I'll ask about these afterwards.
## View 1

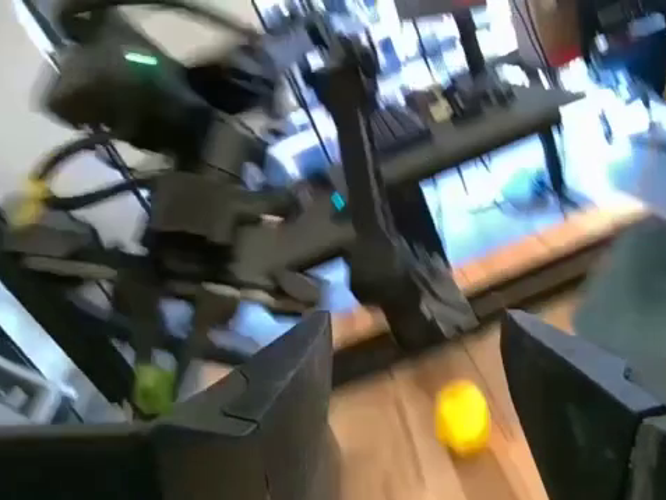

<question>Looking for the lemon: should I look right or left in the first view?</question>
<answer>right</answer>
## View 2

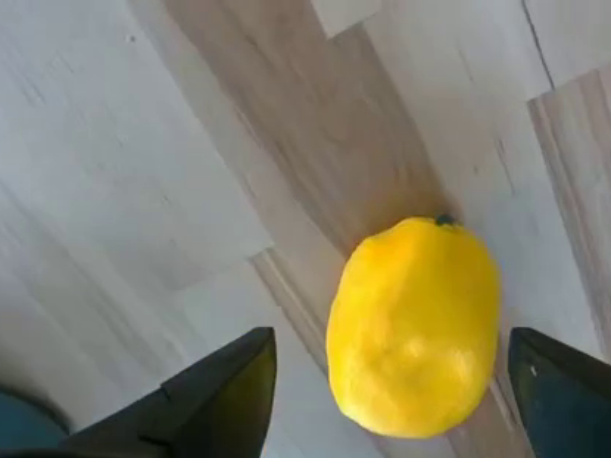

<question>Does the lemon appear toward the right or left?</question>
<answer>right</answer>
